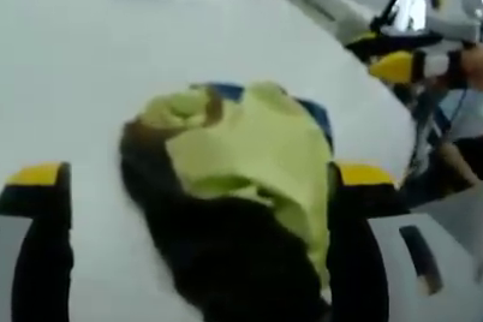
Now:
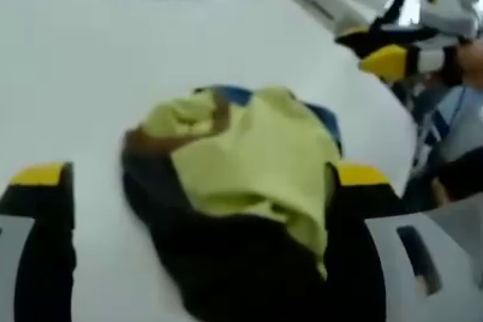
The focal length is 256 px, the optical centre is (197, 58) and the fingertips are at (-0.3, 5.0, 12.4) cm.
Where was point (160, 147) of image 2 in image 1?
[155, 136]
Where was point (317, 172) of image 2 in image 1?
[310, 164]
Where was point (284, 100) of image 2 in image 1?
[274, 95]
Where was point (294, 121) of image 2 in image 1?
[285, 115]
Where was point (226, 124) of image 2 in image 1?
[219, 116]
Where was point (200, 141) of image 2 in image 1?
[192, 130]
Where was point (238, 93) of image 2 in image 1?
[231, 89]
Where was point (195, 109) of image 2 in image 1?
[189, 103]
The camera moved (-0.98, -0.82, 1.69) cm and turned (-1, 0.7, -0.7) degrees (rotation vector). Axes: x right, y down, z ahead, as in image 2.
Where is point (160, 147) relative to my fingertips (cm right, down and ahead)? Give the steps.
Same point in image 1: (155, 136)
Lens distortion: small
Corrected for the turn = (155, 136) rotated by (1, -0.7, 0.7) degrees = (151, 131)
Parallax in y = 131 − 147 = -16 px
Pixels from centre = 131 − 58 = 73 px
Depth = (focal length × move down − pixels from centre × move ahead) / parallax = (256 × (-0.82) − 73 × 1.69) / (-16) = (-209.92 − 123.37) / (-16) = -333.29 / (-16) = 20.8 cm
Right of the camera ≈ -3.1 cm
Down from the camera ≈ 7.6 cm
From the fingertips = (right, down, depth) − fingertips = (-3.1, 7.6, 20.8) − (-0.3, 5.0, 12.4) = (-2.8, 2.6, 8.4) cm
Is that point where the fingertips would close? no
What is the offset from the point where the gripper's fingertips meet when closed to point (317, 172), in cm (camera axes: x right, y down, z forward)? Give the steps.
Same point in image 1: (310, 164)
Lens distortion: too large to triangulate
Estimated depth ≈ 20.3 cm
Right of the camera ≈ 11.3 cm
Down from the camera ≈ 10.7 cm
From the fingertips = (right, down, depth) − fingertips = (11.3, 10.7, 20.3) − (-0.3, 5.0, 12.4) = (11.6, 5.7, 7.9) cm
Is that point where the fingertips would close? no
